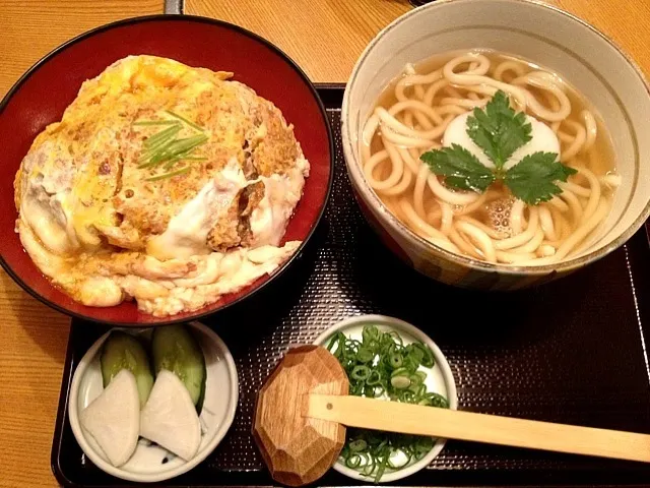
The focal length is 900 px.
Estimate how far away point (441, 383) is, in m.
0.493
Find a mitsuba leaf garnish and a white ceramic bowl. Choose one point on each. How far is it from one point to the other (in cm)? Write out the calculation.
Mitsuba leaf garnish: pixel (500, 149), depth ≈ 49.0 cm
White ceramic bowl: pixel (145, 450), depth ≈ 47.6 cm
Offset across the image ≈ 25.0 cm
Depth offset = 49.0 - 47.6 = 1.4 cm
Distance = sqrt(offset across the image^2 + depth offset^2) = sqrt(25.0^2 + 1.4^2) = 25.0 cm
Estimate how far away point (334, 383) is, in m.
0.466
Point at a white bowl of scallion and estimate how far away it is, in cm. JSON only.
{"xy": [394, 380], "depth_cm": 48.0}
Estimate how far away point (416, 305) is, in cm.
50.9
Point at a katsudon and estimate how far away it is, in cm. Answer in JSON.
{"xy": [160, 188], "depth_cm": 47.4}
